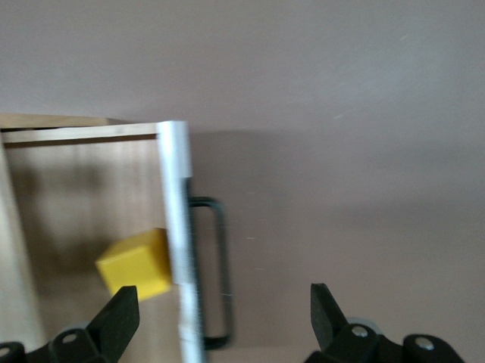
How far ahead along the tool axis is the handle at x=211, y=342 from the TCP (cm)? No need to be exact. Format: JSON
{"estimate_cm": 14}
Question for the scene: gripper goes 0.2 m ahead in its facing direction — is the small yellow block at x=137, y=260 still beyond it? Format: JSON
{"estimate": false}
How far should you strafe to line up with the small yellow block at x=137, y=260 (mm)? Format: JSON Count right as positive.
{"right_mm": -84}
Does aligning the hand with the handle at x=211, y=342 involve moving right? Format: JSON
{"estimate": false}
